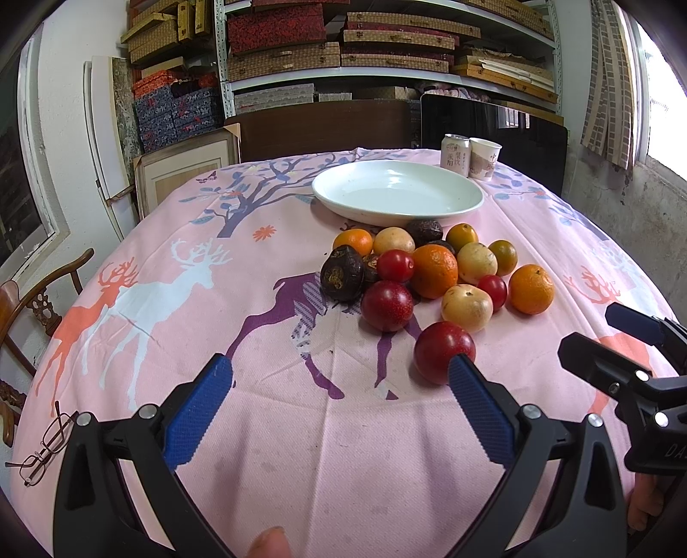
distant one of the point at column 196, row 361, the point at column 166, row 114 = The point at column 166, row 114.
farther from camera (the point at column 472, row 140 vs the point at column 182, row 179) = The point at column 182, row 179.
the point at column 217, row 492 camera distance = 0.106 m.
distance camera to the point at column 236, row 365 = 0.180 m.
